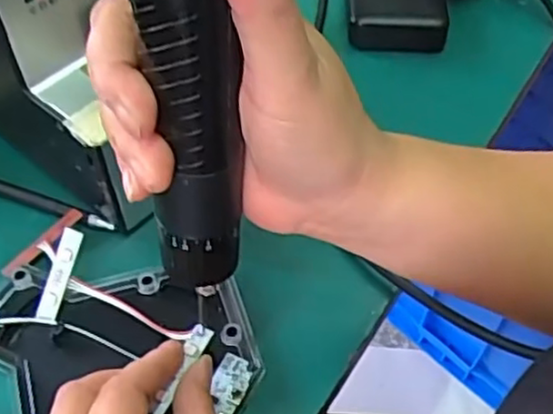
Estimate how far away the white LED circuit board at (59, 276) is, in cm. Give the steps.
Opposite edges: (67, 227), (37, 321)
Physical size ~ 5.2 cm
Size in the image = sqrt((67 - 37)**2 + (321 - 227)**2) = 99 px
Focal length ~ 710 px
Distance = focal length * physical size / size in the image = 710 * 5.2 / 99 = 37.3 cm
